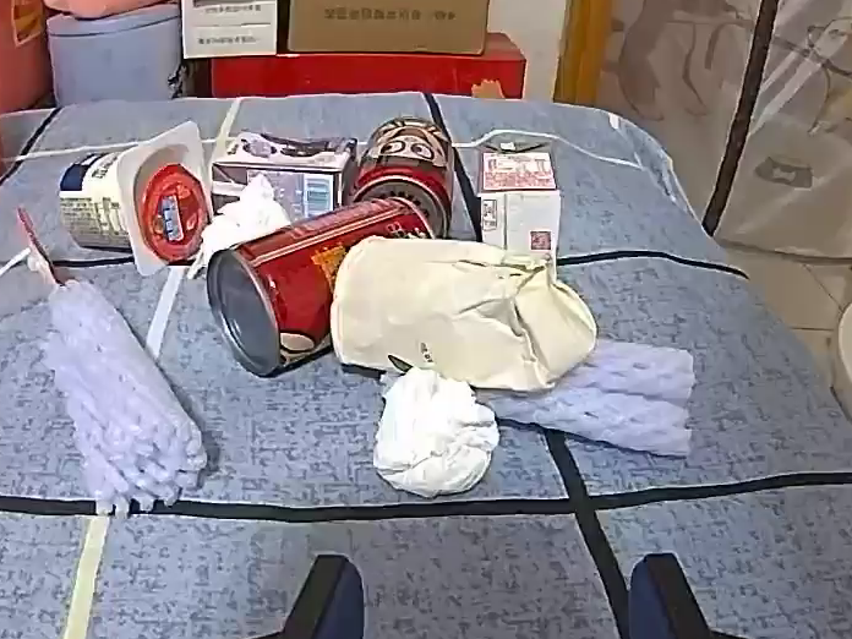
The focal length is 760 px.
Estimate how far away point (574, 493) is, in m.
0.248
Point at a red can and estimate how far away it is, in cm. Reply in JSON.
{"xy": [315, 284], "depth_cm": 26.9}
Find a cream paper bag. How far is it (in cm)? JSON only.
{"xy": [454, 309], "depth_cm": 23.7}
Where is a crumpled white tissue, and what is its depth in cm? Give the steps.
Location: (437, 433)
Edge pixels: (379, 418), (493, 454)
Apparent size = sqrt((493 - 379)^2 + (454 - 418)^2) = 120 px
Actual size: about 3.7 cm
Depth = focal length * actual size / apparent size = 760 * 3.7 / 120 = 23.4 cm
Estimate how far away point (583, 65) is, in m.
1.043
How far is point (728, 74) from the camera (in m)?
1.354
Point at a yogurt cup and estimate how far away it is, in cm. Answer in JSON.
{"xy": [136, 205], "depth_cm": 31.0}
